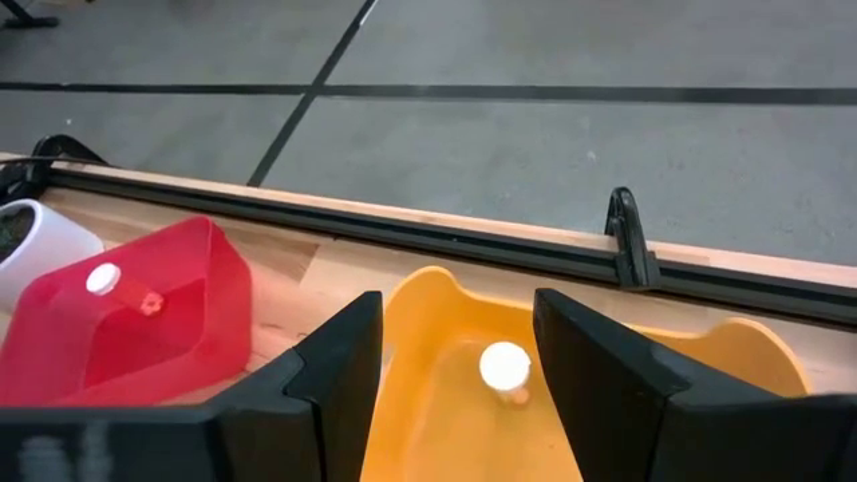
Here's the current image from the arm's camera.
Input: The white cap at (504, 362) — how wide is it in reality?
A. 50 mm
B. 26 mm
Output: B. 26 mm
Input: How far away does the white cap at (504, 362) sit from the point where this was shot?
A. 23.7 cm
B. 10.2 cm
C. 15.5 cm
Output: A. 23.7 cm
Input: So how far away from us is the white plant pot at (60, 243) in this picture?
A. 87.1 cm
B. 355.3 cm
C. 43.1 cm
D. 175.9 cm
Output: C. 43.1 cm
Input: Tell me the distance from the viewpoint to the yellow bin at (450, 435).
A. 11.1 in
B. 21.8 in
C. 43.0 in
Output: A. 11.1 in
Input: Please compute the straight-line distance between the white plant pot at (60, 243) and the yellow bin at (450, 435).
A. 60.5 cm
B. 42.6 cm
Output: B. 42.6 cm
